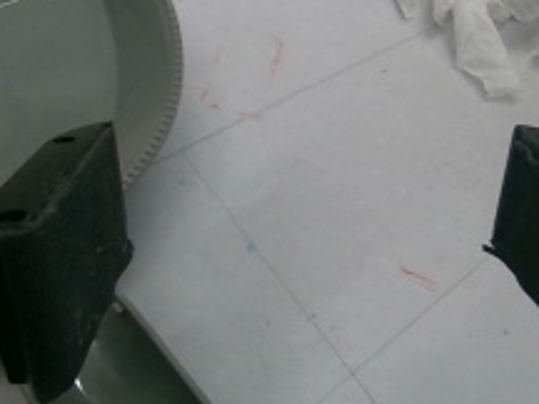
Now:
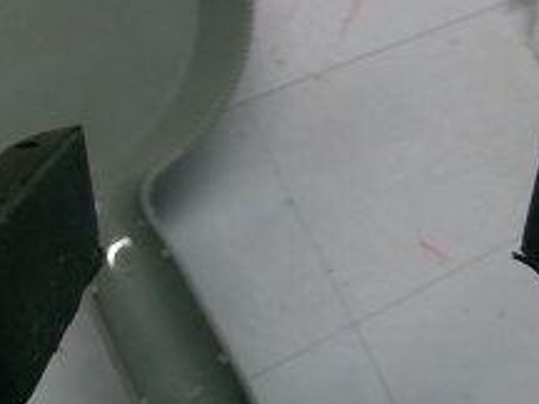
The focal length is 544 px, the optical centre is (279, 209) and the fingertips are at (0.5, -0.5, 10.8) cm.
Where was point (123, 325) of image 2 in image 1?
out of view
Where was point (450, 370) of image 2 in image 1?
out of view
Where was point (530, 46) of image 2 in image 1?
[456, 67]
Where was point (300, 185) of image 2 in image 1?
[259, 228]
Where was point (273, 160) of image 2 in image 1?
[224, 205]
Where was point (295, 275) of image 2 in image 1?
[274, 328]
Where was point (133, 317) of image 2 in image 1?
out of view
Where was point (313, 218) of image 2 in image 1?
[280, 261]
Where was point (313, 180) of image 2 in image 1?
[272, 221]
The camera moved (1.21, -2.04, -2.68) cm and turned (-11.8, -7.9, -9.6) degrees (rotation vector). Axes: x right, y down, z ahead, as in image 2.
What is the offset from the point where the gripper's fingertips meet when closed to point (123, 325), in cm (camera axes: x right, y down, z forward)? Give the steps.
In image 1: out of view, so can't triangulate
Depth by eye: about 16.5 cm
Right of the camera = (x - centre x) * depth / focal length = (123 - 279) * 16.5 / 544 = -4.7 cm
Down from the camera = (y - centre y) * depth / focal length = (325 - 209) * 16.5 / 544 = 3.5 cm
From the fingertips = (right, down, depth) - fingertips = (-4.7, 3.5, 16.5) - (0.5, -0.5, 10.8) = (-5.2, 4.0, 5.7) cm
Would the fingertips close on that exact spot? no
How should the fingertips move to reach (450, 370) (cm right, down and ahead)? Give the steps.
In image 1: out of view, so can't triangulate
Depth by eye: about 19.2 cm
Right of the camera = (x - centre x) * depth / focal length = (450 - 279) * 19.2 / 544 = 6.0 cm
Down from the camera = (y - centre y) * depth / focal length = (370 - 209) * 19.2 / 544 = 5.7 cm
From the fingertips = (right, down, depth) - fingertips = (6.0, 5.7, 19.2) - (0.5, -0.5, 10.8) = (5.5, 6.2, 8.4) cm
Would the fingertips close on that exact spot? no
